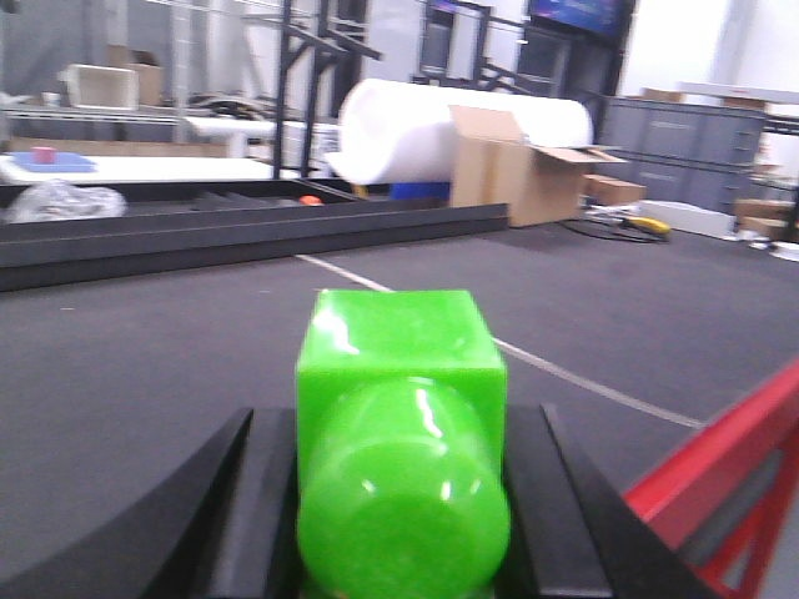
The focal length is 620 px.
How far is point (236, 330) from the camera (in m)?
0.89
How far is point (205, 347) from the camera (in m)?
0.83
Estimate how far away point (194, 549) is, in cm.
8.4
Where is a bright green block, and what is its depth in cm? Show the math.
Location: (403, 377)
Endpoints: (299, 444), (502, 444)
Span in the image = 502 - 299 = 203 px
Actual span ≈ 3.2 cm
Distance from the camera = focal length · actual span / span in the image = 620 · 3.2 / 203 = 9.8 cm
